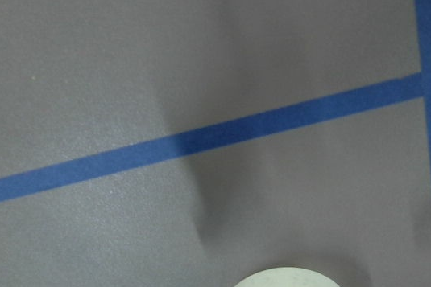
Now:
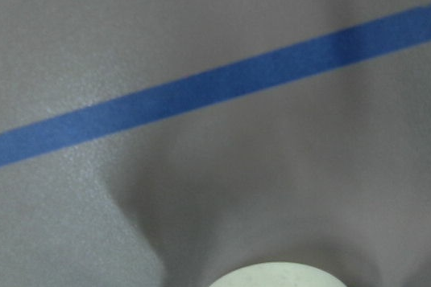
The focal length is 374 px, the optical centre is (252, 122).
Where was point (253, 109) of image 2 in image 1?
[279, 145]
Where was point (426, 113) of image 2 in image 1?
[403, 152]
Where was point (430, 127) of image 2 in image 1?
[406, 162]
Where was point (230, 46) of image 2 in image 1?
[266, 100]
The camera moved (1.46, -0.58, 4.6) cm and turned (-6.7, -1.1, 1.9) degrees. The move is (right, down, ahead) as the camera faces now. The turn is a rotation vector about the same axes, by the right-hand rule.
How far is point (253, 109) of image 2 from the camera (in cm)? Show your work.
Match in image 1: (279, 145)
Lens distortion: small
Without the rotation = (279, 145) rotated by (6.7, 1.1, -1.9) degrees = (286, 100)
Shift in x = 286 - 253 = 33 px
Pixels from centre = 286 - 252 = 34 px
Depth = (focal length · move right - pixels from centre · move ahead) / shift = (374 · 1.46 - 34 · 4.6) / 33 = (546.04 - 156.4) / 33 = 389.64 / 33 = 11.8 cm
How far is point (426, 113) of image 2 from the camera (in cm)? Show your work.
Match in image 1: (403, 152)
Lens distortion: small
Without the rotation = (403, 152) rotated by (6.7, 1.1, -1.9) degrees = (411, 103)
Shift in x = 411 - 426 = -15 px
Pixels from centre = 411 - 252 = 159 px
Depth = (focal length · move right - pixels from centre · move ahead) / shift = (374 · 1.46 - 159 · 4.6) / (-15) = (546.04 - 731.4) / (-15) = -185.36 / (-15) = 12.4 cm
